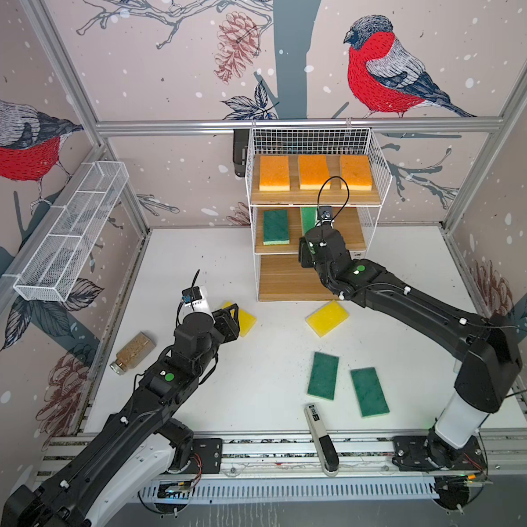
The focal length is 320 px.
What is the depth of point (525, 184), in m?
0.865
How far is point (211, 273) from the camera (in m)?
1.100
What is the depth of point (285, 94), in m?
0.916
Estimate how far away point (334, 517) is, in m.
0.678
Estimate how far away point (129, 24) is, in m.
0.777
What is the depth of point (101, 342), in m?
0.990
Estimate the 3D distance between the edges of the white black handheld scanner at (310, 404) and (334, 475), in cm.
15.1
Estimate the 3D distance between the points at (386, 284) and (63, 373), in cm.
83.6
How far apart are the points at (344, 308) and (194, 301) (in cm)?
50.7
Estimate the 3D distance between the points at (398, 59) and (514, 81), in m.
0.329
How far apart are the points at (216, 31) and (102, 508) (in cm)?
99.9
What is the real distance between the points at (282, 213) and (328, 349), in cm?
41.2
